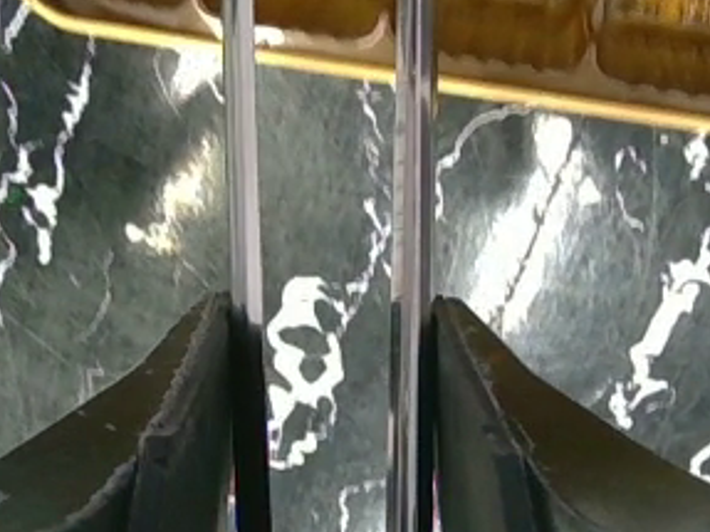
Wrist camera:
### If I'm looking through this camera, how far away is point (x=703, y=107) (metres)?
0.192

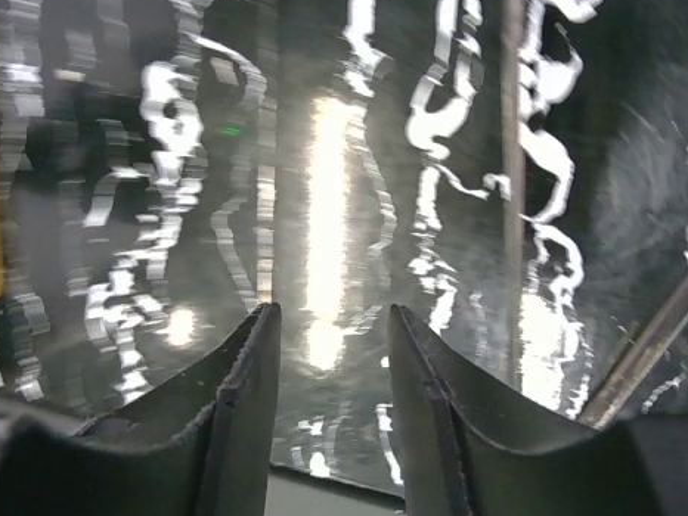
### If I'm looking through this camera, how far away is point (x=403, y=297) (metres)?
0.262

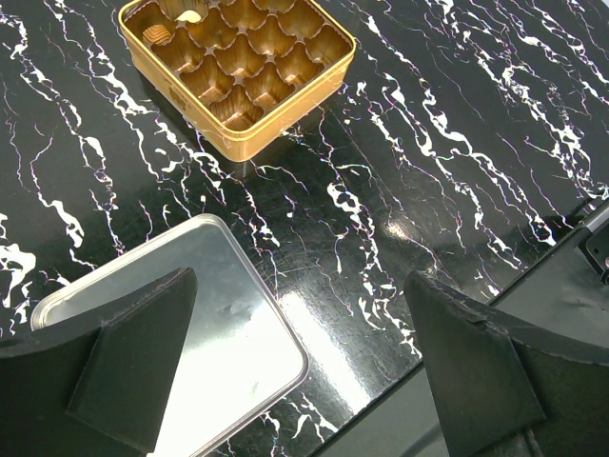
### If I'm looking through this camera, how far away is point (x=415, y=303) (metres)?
0.142

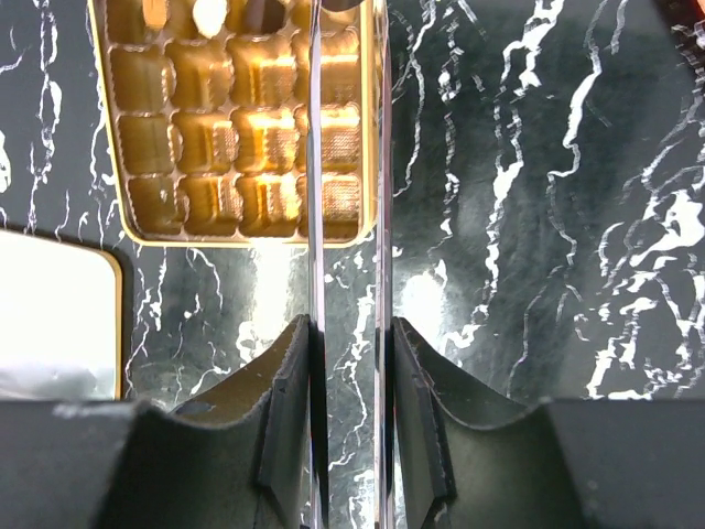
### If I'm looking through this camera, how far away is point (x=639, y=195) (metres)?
0.298

